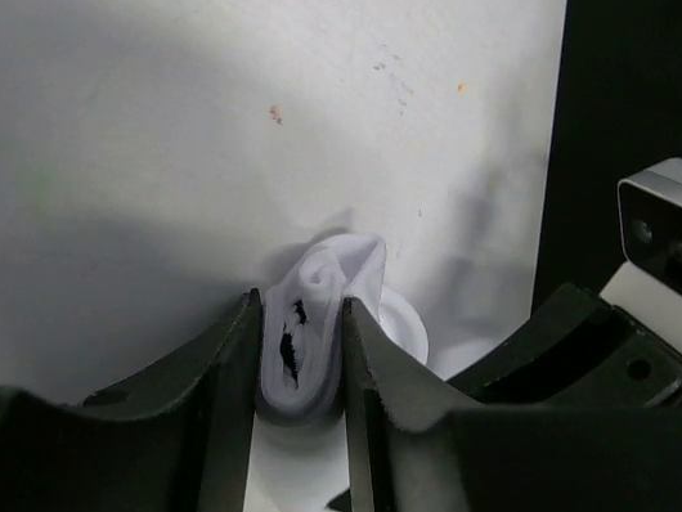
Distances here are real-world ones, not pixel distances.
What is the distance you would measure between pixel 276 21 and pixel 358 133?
0.051 m

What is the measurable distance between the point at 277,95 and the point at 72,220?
6.3 cm

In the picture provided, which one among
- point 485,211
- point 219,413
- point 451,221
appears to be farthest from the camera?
point 485,211

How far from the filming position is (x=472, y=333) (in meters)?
0.320

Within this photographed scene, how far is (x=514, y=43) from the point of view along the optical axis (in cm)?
24.2

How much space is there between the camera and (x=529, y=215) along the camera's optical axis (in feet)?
1.113

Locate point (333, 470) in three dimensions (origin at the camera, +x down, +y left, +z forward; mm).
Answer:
(71, 2, 168)

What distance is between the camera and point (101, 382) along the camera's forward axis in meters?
0.119

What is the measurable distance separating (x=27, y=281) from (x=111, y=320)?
0.074 feet

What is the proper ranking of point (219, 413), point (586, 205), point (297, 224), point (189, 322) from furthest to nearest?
point (586, 205), point (297, 224), point (189, 322), point (219, 413)

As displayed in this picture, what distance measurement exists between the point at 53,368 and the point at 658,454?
114 mm

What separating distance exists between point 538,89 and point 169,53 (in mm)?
236

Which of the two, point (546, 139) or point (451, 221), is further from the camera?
point (546, 139)

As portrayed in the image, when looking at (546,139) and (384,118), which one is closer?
(384,118)

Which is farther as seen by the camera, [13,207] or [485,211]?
[485,211]

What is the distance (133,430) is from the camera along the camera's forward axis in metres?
0.048

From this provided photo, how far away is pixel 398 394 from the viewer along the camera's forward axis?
0.259 ft

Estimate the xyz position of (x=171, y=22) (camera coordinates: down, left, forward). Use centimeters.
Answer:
(-5.0, 3.6, 10.6)

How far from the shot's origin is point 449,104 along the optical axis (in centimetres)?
21.1

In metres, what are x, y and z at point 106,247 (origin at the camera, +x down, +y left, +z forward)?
(-0.002, 0.052, 0.110)

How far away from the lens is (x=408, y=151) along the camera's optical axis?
19.7cm

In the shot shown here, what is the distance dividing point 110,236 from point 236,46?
2.13 inches

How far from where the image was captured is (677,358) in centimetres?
17.3
